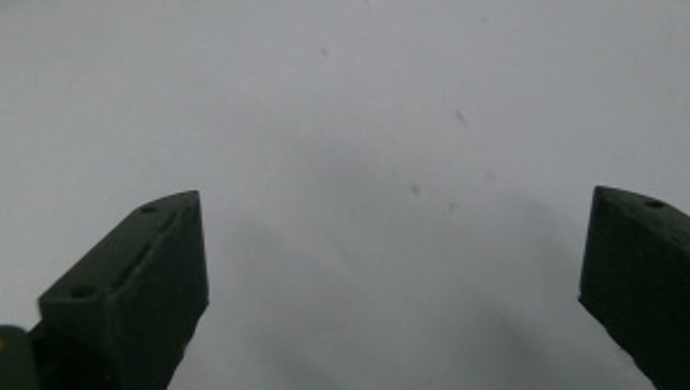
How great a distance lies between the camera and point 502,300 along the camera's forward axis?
126 millimetres

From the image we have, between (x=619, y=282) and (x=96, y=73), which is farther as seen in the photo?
(x=96, y=73)

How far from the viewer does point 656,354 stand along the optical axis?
7.8 cm

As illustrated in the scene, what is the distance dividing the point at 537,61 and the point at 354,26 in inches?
2.34

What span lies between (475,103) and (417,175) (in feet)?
0.101

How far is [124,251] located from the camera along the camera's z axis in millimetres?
73

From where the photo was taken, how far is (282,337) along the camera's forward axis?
0.123 meters

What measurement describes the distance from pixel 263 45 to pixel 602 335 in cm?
12.7

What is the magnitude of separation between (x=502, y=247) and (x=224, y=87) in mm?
93

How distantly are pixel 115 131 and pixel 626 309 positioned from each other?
136mm

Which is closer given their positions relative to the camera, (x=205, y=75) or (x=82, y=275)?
(x=82, y=275)

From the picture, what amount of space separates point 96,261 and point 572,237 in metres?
0.114

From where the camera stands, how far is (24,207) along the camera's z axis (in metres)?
0.137

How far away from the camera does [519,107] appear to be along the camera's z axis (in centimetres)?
15.0

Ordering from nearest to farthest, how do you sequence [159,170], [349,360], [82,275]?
[82,275], [349,360], [159,170]

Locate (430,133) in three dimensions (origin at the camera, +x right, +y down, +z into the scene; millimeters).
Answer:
(25, -18, 146)

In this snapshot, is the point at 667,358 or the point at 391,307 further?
the point at 391,307

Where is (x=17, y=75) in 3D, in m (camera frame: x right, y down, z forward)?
(-0.101, -0.037, 0.155)

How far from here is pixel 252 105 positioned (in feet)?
0.493

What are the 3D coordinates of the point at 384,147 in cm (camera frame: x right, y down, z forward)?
(1.1, -1.4, 14.4)

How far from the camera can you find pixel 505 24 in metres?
0.163

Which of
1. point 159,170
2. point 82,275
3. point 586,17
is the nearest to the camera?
point 82,275

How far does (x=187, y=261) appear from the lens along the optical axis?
0.288ft
